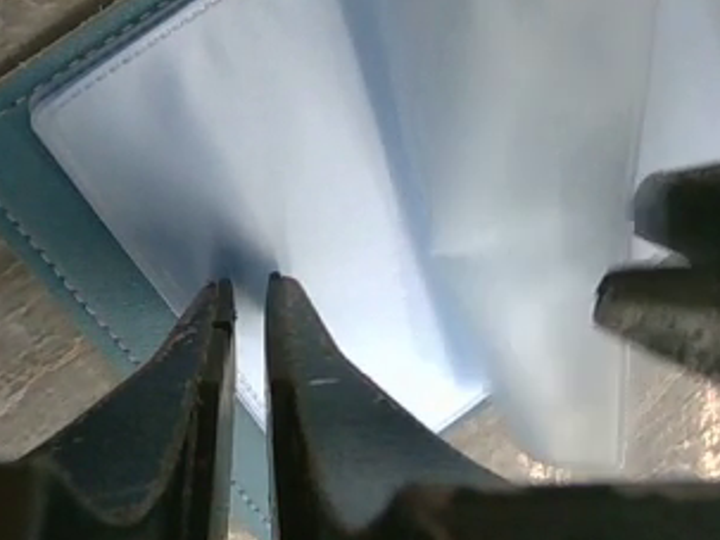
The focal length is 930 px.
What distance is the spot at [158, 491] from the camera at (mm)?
69 mm
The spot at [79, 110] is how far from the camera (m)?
0.13 m
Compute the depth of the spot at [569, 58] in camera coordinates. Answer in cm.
16 cm
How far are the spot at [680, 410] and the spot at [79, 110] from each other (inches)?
6 in
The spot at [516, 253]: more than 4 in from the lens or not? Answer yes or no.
yes
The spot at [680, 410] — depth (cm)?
23 cm
